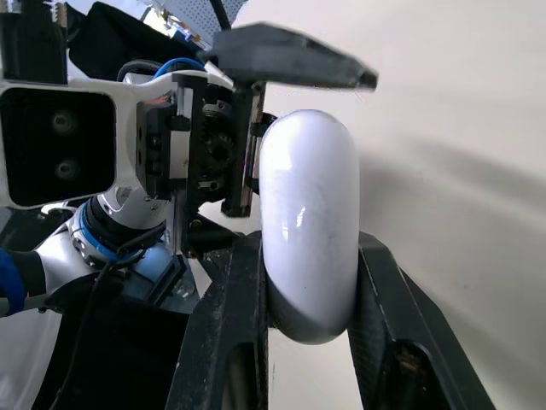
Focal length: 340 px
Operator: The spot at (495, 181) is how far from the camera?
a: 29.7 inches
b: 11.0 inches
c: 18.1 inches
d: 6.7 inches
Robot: d
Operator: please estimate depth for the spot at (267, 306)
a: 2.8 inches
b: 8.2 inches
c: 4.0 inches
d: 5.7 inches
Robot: a
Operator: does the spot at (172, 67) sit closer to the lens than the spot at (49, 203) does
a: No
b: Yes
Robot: a
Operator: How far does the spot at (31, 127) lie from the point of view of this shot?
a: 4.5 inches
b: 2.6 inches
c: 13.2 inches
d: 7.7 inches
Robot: a
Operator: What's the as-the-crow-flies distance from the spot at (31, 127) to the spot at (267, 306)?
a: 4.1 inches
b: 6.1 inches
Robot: a
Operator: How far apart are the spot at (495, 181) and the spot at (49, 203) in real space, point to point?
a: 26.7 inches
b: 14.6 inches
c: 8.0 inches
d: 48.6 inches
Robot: c
